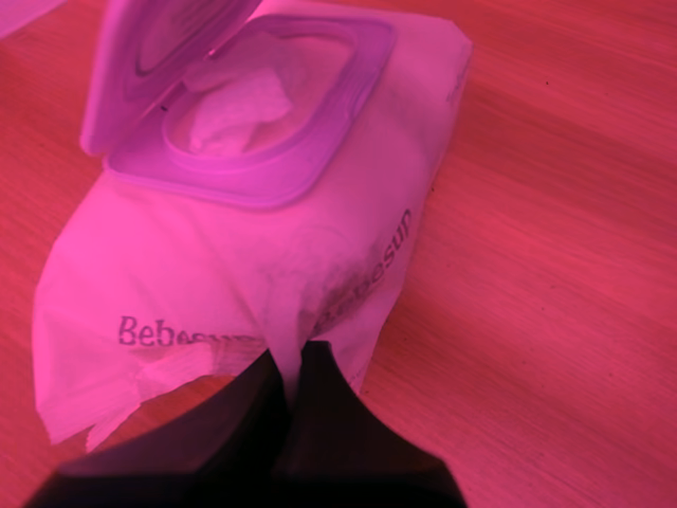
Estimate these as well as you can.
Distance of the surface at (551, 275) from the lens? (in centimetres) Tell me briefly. Maybe 20.6 centimeters.
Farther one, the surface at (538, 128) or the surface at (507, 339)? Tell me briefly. The farther one is the surface at (538, 128).
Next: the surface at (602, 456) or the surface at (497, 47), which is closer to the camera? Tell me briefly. That's the surface at (602, 456).
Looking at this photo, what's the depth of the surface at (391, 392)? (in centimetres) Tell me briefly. Looks like 18.1 centimeters.
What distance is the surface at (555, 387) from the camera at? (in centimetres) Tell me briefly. It's roughly 18.1 centimeters from the lens.
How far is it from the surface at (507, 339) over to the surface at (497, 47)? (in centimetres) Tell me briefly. Looks like 21.4 centimeters.
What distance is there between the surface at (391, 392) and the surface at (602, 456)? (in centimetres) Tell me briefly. Roughly 8.9 centimeters.
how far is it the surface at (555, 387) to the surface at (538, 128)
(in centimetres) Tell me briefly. It comes to 15.7 centimeters.
